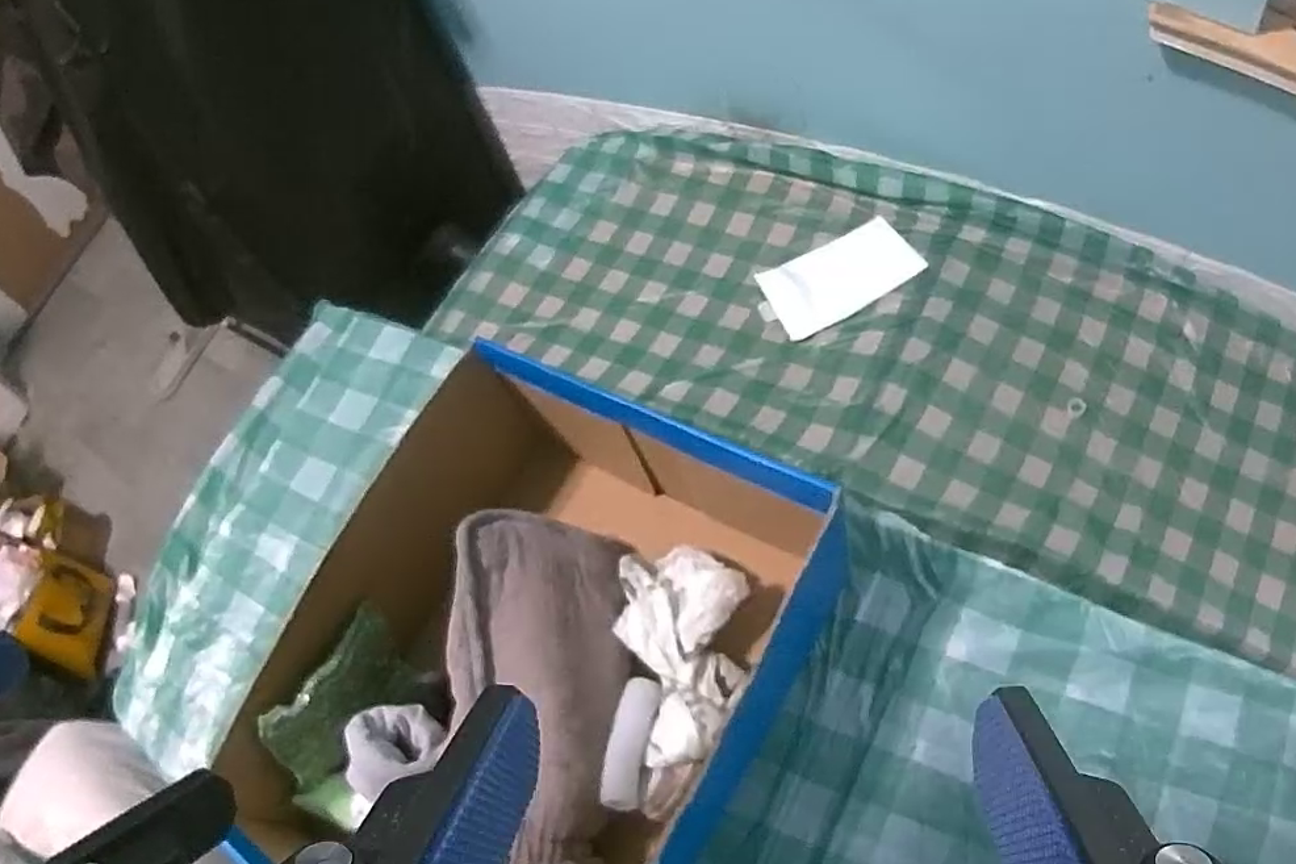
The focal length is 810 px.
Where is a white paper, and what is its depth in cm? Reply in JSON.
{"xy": [841, 276], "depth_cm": 94.4}
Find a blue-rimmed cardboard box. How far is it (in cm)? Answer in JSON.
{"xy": [661, 428], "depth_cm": 38.3}
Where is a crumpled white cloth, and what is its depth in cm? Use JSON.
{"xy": [681, 614], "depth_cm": 41.4}
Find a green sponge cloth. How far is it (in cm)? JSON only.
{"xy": [333, 687], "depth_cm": 38.2}
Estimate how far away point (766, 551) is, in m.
0.457
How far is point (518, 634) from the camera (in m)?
0.384
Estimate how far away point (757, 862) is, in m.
0.386
